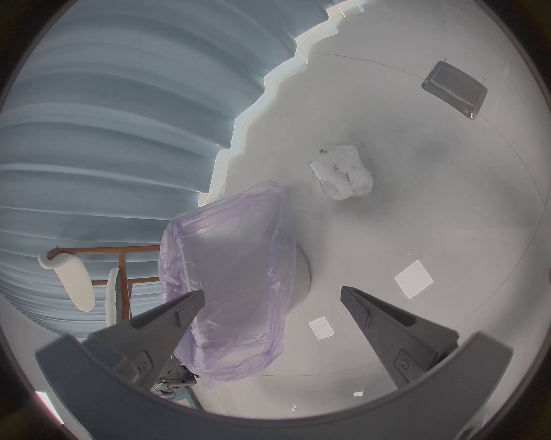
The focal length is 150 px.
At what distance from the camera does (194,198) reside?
26.85 inches

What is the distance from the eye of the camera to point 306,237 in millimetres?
311

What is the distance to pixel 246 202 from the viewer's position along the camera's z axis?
0.633 feet

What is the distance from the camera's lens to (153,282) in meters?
0.695

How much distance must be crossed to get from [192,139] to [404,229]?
2.071 ft

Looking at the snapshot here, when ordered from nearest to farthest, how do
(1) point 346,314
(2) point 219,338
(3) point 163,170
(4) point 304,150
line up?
(2) point 219,338, (1) point 346,314, (4) point 304,150, (3) point 163,170

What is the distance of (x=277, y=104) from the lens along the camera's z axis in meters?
0.403

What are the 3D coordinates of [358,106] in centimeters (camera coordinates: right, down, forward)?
(17.4, -23.4, 23.5)

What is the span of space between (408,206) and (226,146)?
0.574 m

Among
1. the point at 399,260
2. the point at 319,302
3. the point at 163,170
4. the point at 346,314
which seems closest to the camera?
the point at 399,260

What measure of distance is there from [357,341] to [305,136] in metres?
0.449

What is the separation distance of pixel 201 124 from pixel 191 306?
1.818ft

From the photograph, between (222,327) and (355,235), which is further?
(355,235)

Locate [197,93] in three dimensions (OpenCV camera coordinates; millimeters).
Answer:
(-256, -421, 368)

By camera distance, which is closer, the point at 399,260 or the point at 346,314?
the point at 399,260

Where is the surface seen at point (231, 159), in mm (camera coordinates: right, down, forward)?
(-174, -240, 560)

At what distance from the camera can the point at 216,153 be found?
592 mm

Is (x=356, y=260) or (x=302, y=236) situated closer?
(x=356, y=260)

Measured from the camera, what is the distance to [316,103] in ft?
1.003

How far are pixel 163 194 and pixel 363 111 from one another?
2.516 ft

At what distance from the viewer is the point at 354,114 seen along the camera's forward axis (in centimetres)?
24.3

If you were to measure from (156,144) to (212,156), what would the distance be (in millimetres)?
239

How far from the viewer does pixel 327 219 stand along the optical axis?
0.929 feet
